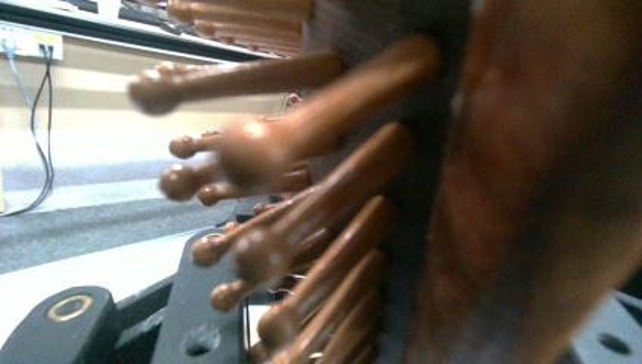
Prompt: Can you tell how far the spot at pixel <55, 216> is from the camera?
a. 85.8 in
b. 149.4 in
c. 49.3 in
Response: c

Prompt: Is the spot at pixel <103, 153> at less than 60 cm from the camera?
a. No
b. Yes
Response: a

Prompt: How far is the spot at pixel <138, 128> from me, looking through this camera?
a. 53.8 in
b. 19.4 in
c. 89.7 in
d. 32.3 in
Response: a

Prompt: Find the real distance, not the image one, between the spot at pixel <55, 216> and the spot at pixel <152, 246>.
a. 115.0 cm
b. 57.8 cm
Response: a

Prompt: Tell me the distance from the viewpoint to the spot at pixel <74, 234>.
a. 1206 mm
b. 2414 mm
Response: a

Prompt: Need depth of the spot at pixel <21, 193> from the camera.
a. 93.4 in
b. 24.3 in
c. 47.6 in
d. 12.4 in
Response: c

